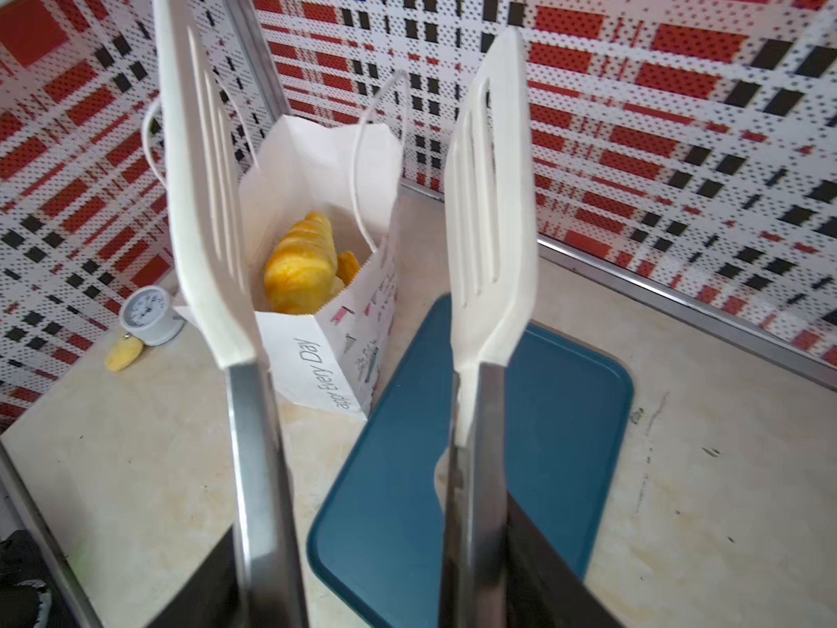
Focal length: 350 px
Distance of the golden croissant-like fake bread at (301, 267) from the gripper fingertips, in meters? 0.252 meters.
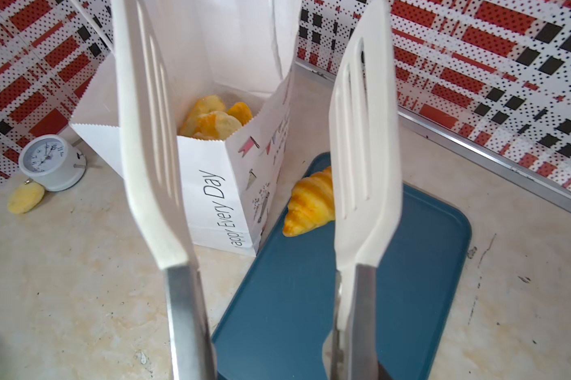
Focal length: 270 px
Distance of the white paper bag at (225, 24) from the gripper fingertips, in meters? 0.350 meters.
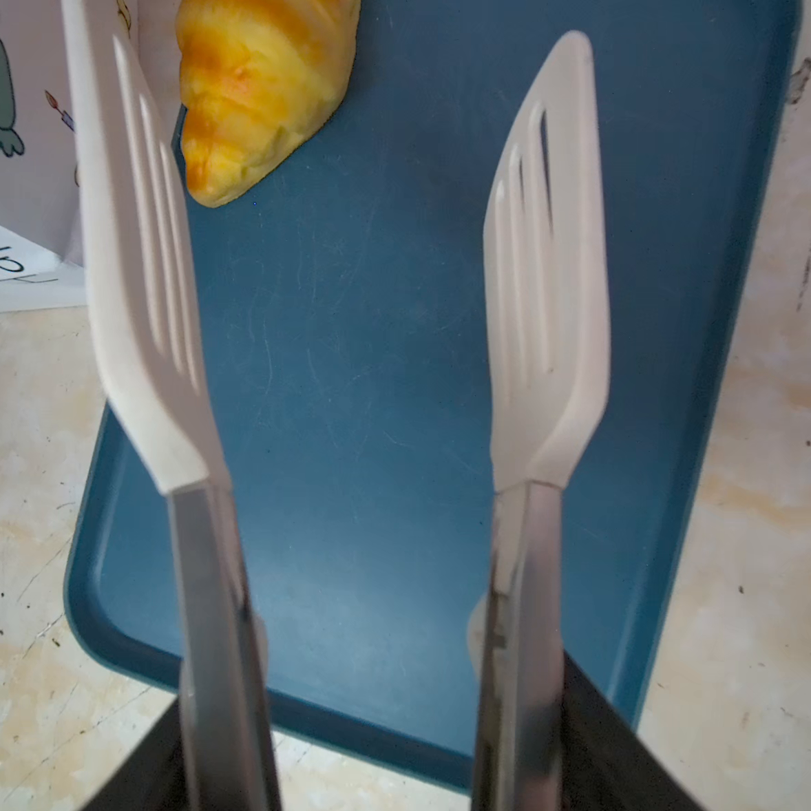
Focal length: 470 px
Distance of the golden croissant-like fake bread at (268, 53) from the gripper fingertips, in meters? 0.208 meters.
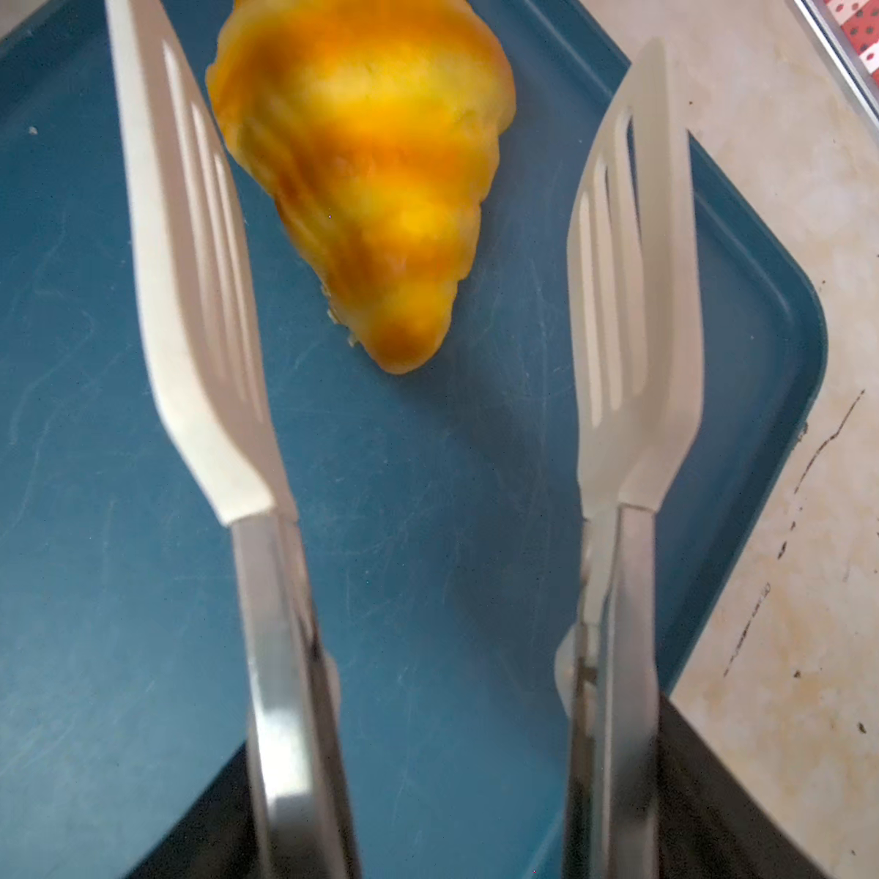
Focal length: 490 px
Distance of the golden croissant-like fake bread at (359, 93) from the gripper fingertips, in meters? 0.129 meters.
